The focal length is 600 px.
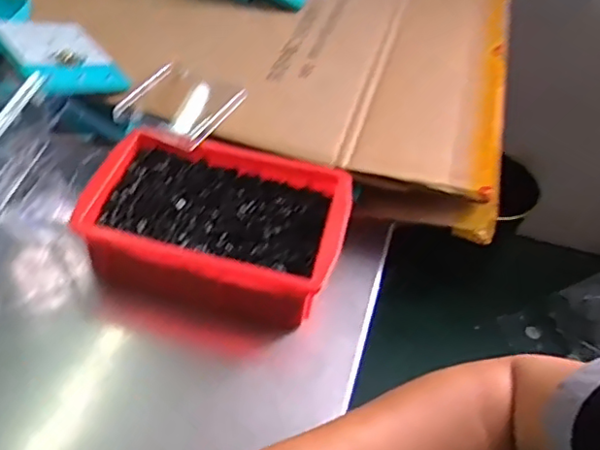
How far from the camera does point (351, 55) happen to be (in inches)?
25.80

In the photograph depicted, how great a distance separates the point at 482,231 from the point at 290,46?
0.288m

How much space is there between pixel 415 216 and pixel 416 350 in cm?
103.9

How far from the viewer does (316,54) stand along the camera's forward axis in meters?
0.652

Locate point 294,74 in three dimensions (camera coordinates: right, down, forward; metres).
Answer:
(-0.008, -0.155, 0.622)

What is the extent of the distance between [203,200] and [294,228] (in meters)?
0.084

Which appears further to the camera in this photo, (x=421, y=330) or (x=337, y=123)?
(x=421, y=330)

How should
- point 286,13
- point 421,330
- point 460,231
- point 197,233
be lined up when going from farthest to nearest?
point 421,330
point 286,13
point 460,231
point 197,233

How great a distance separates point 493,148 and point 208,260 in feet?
0.936

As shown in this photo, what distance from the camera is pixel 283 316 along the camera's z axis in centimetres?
47.3

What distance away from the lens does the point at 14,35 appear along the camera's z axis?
1.710ft

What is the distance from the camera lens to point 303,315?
1.535 feet

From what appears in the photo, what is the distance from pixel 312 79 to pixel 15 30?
0.960 ft

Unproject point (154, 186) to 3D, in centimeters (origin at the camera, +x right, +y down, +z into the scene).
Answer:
(-12.5, -3.3, 50.0)

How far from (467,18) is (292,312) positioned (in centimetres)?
47.1

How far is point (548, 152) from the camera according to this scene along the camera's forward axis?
56.32 inches

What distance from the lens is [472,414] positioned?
1.180 feet

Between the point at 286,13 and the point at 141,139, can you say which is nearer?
the point at 141,139

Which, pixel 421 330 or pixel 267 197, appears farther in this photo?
pixel 421 330

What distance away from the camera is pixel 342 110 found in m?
0.587

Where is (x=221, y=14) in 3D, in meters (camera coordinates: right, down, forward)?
(-0.090, -0.238, 0.668)

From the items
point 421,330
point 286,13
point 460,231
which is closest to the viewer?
point 460,231

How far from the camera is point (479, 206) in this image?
53.1 centimetres
